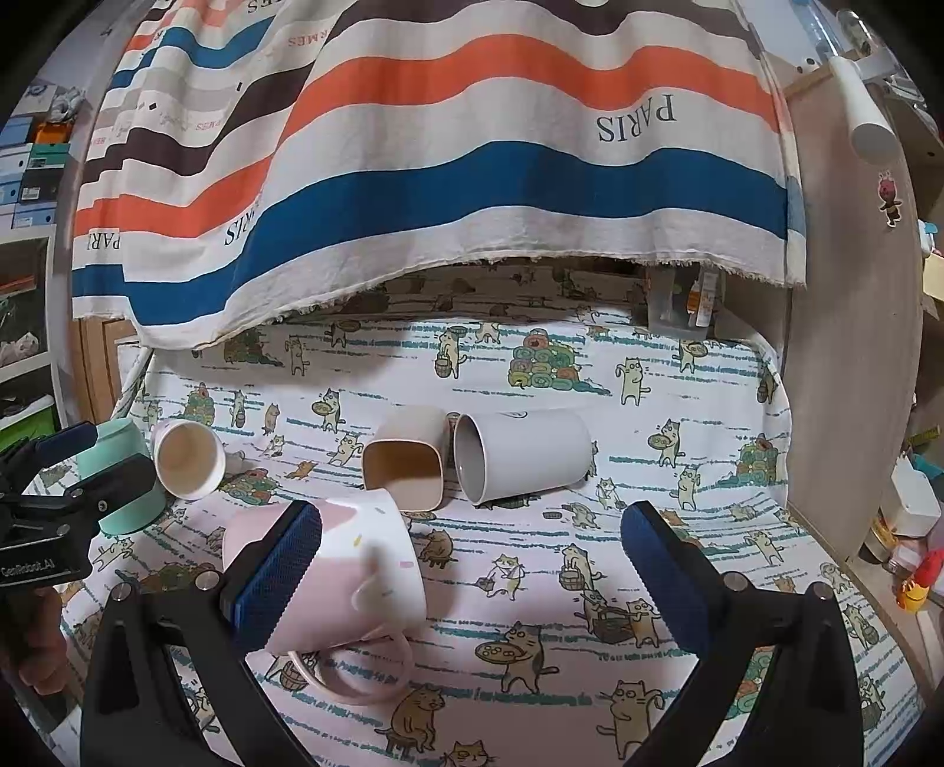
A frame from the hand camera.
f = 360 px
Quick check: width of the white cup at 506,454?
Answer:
From the image, the width of the white cup at 506,454 is estimated at 7.1 centimetres.
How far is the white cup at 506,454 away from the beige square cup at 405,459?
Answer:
The segment joining the white cup at 506,454 and the beige square cup at 405,459 has a length of 11.7 centimetres.
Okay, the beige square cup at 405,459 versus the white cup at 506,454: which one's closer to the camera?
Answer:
In this photo, of the beige square cup at 405,459 and the white cup at 506,454, the one closer to the camera is the white cup.
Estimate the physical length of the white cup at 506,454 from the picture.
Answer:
Physically, the white cup at 506,454 is about 13.2 centimetres in length.
